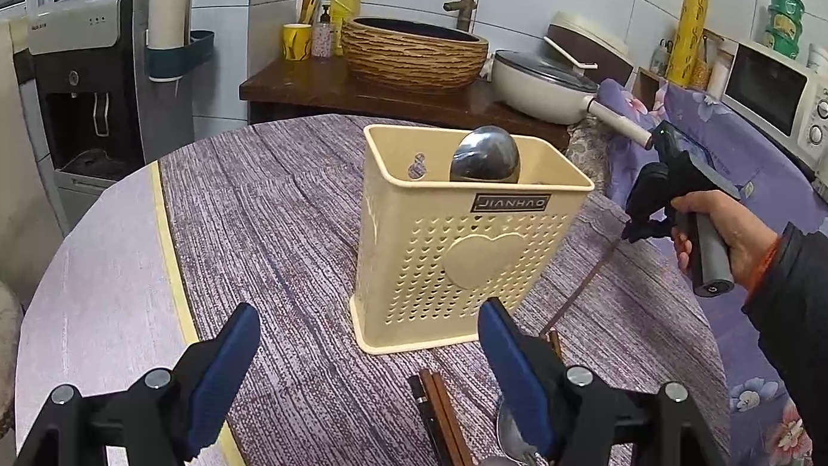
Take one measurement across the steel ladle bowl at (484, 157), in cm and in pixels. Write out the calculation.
True size ≈ 3.0 cm
Edge pixels: (484, 181), (486, 126)
Size in pixels = √((486 − 484)² + (181 − 126)²) = 55 px
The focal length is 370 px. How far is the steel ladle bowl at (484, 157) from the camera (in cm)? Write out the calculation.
Distance from the camera = focal length × true size / size in pixels = 370 × 3.0 / 55 = 20.2 cm
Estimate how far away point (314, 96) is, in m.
0.771
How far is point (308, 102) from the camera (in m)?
0.780
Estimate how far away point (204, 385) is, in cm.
7.2
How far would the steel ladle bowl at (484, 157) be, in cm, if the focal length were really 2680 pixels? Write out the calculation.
Distance from the camera = focal length × true size / size in pixels = 2680 × 3.0 / 55 = 146.2 cm
